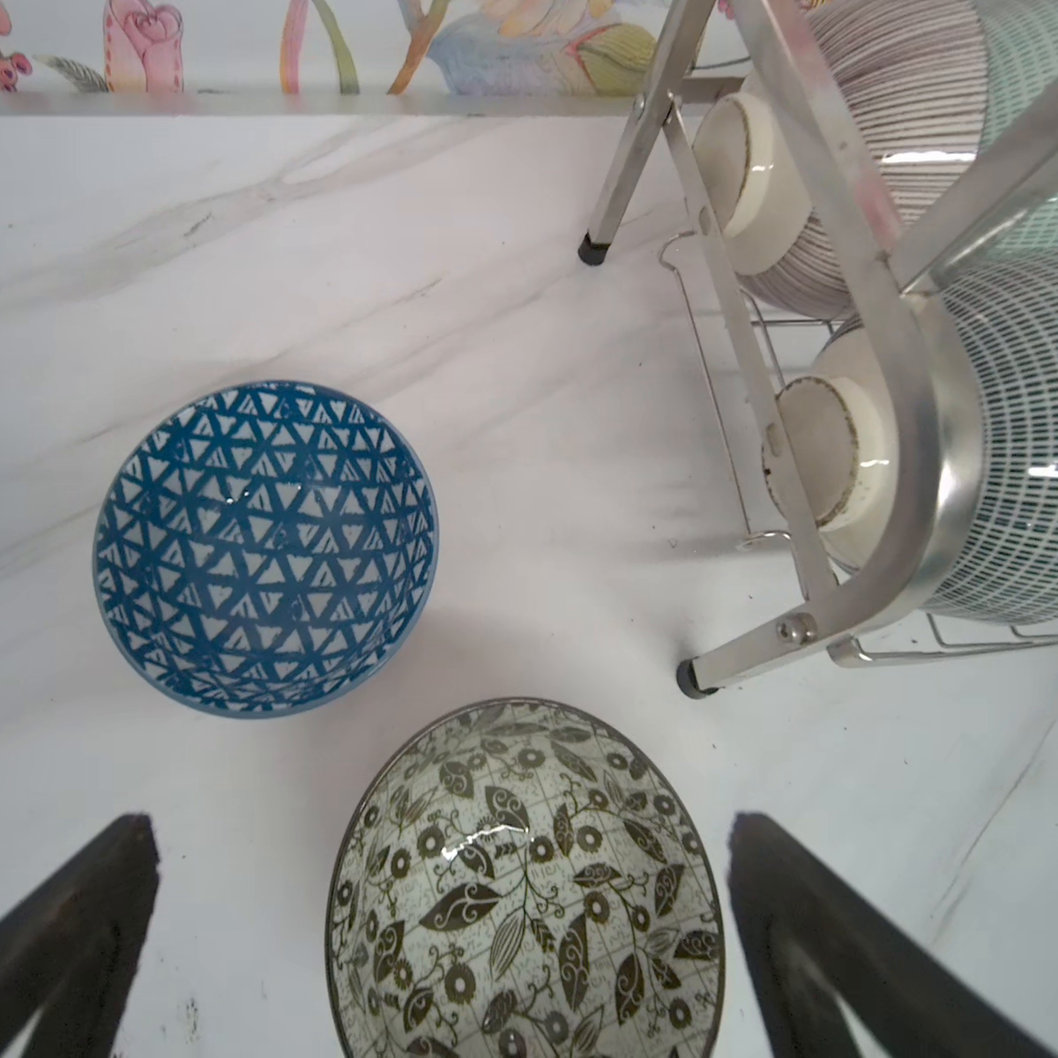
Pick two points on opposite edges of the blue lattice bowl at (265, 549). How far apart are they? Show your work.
True size ~ 11.8 cm
Edge pixels: (93, 550), (437, 550)
Size in pixels = 437 - 93 = 344 px
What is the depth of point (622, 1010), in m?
0.19
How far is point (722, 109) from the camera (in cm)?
23.4
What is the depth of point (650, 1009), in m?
0.18
